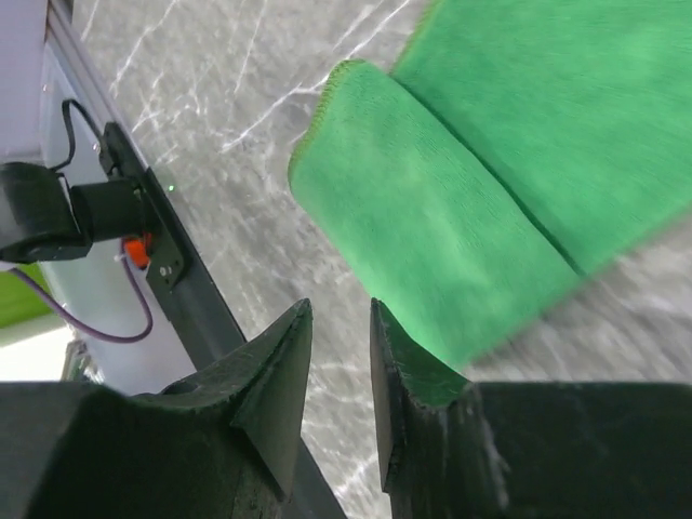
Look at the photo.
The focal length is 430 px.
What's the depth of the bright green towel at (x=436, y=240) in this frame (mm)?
215 mm
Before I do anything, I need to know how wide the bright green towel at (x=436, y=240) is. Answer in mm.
91 mm
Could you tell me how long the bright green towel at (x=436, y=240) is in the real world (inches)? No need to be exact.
6 in
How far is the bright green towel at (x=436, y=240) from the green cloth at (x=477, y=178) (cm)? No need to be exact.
4 cm
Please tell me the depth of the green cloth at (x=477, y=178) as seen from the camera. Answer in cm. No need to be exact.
20 cm
